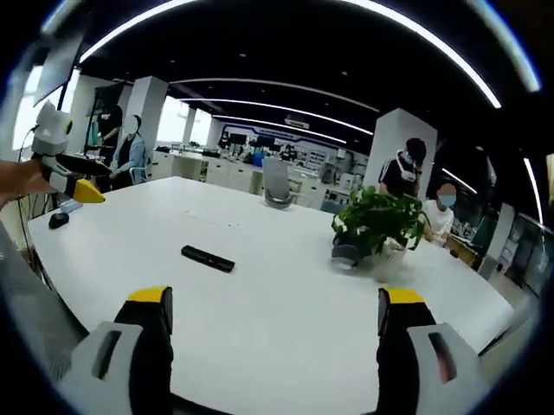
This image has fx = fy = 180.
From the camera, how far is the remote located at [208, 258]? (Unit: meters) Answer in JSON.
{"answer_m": 0.439}
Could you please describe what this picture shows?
A wide-angle view from a gripper shows a white table with a leafy green plant and a small black object on it, in an office-like room with a few people in the background.
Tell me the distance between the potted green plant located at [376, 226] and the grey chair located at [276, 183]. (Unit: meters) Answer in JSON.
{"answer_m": 1.309}
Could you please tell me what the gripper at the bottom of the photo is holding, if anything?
Nothing, it looks empty.
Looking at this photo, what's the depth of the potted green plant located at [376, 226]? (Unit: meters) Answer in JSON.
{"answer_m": 0.549}
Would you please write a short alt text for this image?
Open gripper jaws over a white table in a busy workspace.
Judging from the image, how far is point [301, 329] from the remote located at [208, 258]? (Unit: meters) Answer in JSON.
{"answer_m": 0.287}
